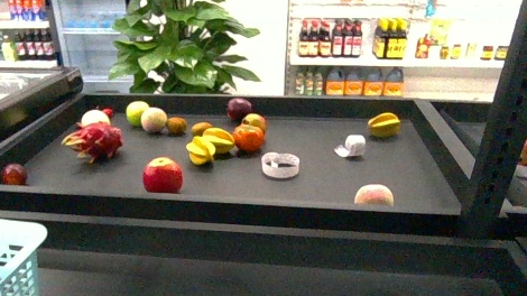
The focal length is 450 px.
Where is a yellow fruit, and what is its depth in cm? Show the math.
Pixel: (384, 125)
Edge pixels: (369, 129), (399, 121)
Apparent span = √((399 − 369)² + (129 − 121)²) = 31 px
Physical span ≈ 9.0 cm
Distance from the camera = focal length × physical span ÷ apparent span = 450 × 9.0 ÷ 31 = 130.6 cm
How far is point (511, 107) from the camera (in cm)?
64.9
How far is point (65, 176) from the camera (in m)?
1.15
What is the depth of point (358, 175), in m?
1.11
